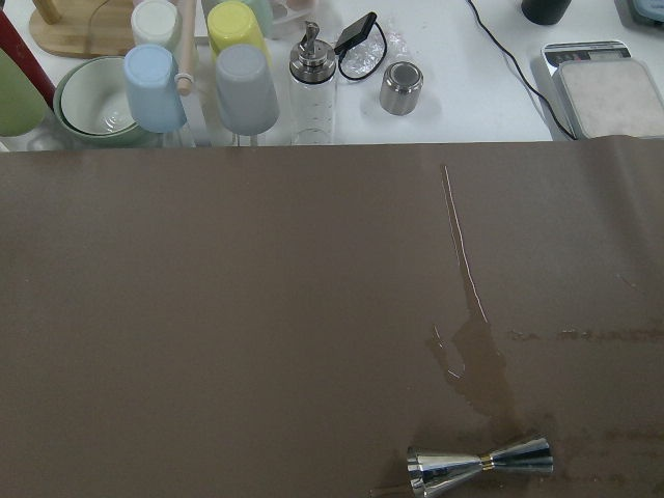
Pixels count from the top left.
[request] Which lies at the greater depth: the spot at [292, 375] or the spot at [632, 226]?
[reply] spot at [632, 226]
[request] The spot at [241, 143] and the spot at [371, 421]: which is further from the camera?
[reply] spot at [241, 143]
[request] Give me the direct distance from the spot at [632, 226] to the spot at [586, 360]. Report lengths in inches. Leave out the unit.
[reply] 6.7
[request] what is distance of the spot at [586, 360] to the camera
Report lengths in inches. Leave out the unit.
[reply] 19.1
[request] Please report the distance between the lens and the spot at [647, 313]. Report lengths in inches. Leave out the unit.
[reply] 19.9
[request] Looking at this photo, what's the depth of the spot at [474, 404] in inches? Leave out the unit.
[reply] 18.3
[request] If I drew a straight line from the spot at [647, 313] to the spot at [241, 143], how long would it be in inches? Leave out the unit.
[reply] 20.5
